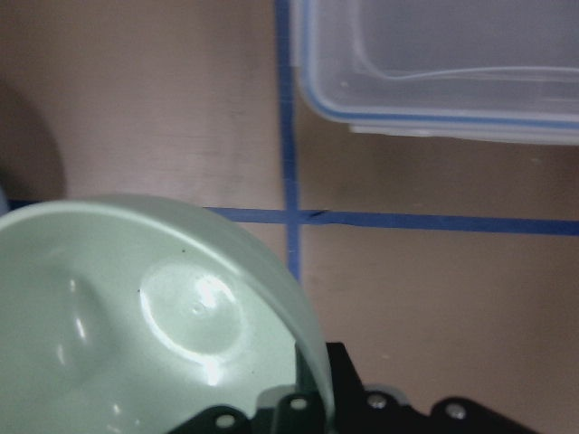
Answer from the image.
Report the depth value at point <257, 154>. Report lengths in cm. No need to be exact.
28
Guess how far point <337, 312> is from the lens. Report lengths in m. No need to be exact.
0.31
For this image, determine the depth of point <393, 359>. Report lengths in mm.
310
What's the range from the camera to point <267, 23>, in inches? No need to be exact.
10
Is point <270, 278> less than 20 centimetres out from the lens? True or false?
true
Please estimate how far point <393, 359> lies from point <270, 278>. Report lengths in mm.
216
